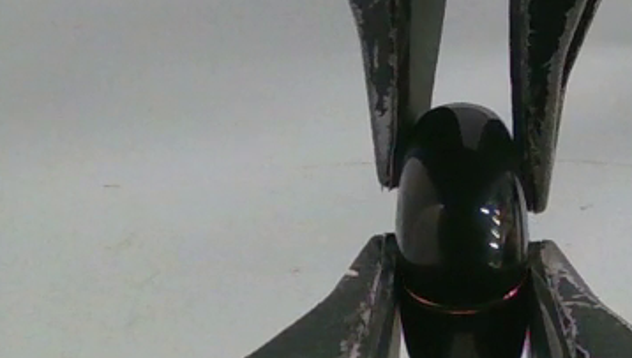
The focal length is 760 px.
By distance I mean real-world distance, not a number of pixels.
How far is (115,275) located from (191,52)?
155 millimetres

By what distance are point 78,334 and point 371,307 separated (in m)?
0.371

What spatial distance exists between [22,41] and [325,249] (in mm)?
259

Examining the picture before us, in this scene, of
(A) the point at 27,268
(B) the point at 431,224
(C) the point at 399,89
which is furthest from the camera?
(A) the point at 27,268

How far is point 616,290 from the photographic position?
399 millimetres

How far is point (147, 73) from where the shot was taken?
52.1 centimetres

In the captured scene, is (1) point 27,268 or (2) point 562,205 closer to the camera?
(2) point 562,205

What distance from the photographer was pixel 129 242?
0.467 meters

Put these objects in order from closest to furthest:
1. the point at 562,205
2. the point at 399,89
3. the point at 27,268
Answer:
1. the point at 399,89
2. the point at 562,205
3. the point at 27,268

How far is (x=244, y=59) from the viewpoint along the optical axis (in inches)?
20.22

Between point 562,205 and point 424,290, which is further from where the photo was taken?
point 562,205

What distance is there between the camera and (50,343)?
0.448 meters

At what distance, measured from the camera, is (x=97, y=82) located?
0.525 meters

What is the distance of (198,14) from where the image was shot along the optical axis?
536 millimetres

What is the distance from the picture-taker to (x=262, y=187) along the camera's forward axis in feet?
1.534

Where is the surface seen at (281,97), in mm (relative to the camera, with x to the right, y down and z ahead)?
(-19, -51, 495)

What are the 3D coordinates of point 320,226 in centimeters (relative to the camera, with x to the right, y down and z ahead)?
(0.5, 2.7, 45.0)

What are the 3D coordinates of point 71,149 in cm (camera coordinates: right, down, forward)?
(-14.4, -1.9, 50.4)

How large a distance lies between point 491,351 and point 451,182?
0.029m

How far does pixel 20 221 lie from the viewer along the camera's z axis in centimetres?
48.7

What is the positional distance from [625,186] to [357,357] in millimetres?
379
